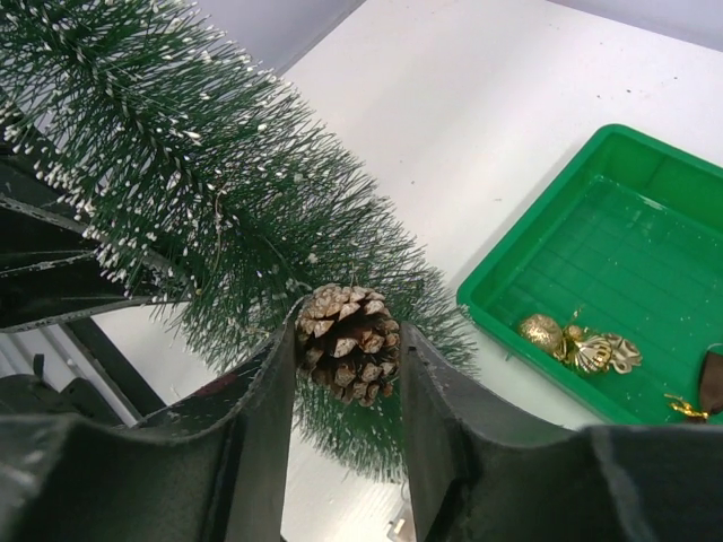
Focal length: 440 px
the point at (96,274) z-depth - 6.5in.
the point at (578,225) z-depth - 17.6in.
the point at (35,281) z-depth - 6.6in.
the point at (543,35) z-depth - 22.8in.
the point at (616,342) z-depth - 15.2in.
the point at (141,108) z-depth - 4.9in.
